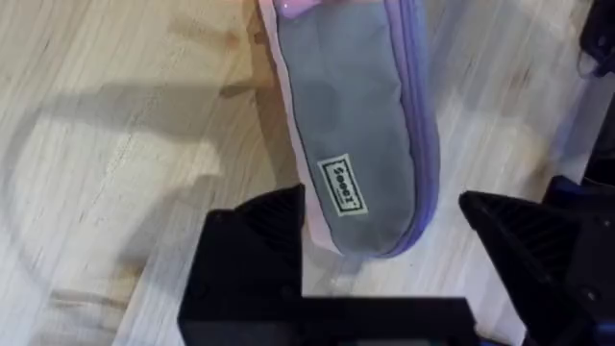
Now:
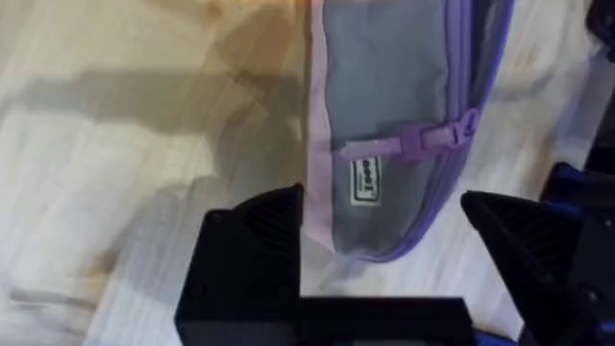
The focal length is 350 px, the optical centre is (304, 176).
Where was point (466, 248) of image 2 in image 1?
[468, 256]
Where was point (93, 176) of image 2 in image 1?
[126, 187]
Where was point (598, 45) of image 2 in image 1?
[592, 64]
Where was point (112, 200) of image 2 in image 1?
[142, 209]
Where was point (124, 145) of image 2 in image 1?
[153, 160]
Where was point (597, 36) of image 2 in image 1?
[590, 55]
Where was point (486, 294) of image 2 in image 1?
[489, 301]
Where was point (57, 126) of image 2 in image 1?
[95, 143]
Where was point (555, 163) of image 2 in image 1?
[554, 177]
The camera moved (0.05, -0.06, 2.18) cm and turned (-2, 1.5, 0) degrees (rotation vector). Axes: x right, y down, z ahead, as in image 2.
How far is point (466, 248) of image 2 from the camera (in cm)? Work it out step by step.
Match in image 1: (468, 256)
Lens distortion: small
With the camera's turn undone = (468, 256) rotated by (2, -1.5, 0) degrees = (456, 242)
Parallax in x = 456 - 466 = -10 px
Pixels from centre = 456 - 304 = 152 px
Depth = (focal length * move right - pixels from centre * move ahead) / parallax = (350 * 0.05 - 152 * 2.18) / (-10) = (17.5 - 331.36) / (-10) = -313.86 / (-10) = 31.4 cm
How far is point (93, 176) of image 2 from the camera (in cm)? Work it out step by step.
Match in image 1: (126, 187)
Lens distortion: small
With the camera's turn undone = (126, 187) rotated by (2, -1.5, 0) degrees = (114, 175)
Parallax in x = 114 - 93 = 21 px
Pixels from centre = 114 - 304 = -190 px
Depth = (focal length * move right - pixels from centre * move ahead) / parallax = (350 * 0.05 - (-190) * 2.18) / 21 = (17.5 - (-414.2)) / 21 = 431.7 / 21 = 20.6 cm
